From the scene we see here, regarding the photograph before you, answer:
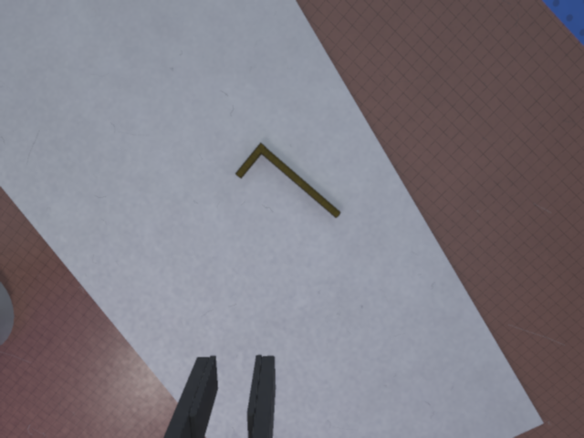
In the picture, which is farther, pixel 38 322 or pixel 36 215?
pixel 38 322

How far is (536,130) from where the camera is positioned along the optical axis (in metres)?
0.264

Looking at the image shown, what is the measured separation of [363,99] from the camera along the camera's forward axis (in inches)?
10.35

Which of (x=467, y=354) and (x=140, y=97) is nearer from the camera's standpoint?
(x=140, y=97)

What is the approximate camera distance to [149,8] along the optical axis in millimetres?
252

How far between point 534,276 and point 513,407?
0.116 meters

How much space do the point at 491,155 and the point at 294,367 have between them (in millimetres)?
224

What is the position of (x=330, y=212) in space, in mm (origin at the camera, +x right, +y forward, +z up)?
(28, 275, 5)

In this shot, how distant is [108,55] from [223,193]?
12.3 centimetres

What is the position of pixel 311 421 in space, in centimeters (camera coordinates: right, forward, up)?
(1.7, 32.5, -17.5)

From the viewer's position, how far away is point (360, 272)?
11.45 inches

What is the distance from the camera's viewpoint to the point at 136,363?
32.1cm

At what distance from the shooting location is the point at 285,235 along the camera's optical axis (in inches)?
11.26

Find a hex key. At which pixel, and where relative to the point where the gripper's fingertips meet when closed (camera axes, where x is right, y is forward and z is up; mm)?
(288,173), offset (13, 166, 74)

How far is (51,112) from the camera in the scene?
0.888ft

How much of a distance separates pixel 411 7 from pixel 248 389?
0.315 metres

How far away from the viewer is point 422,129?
0.266 m

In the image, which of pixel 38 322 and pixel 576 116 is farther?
pixel 38 322
